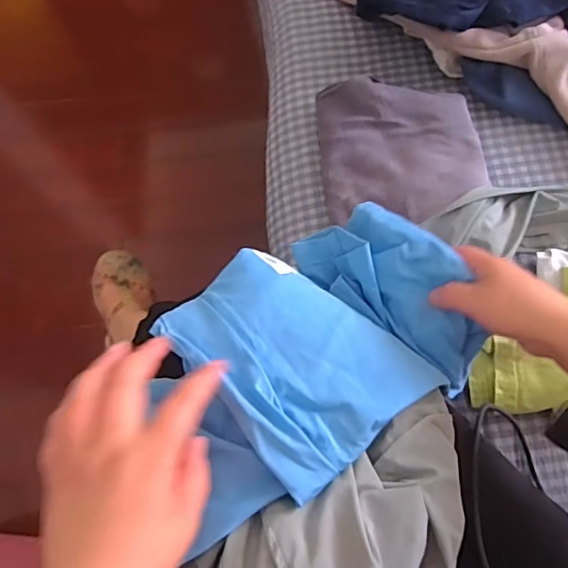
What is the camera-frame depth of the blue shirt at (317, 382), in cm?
43.8
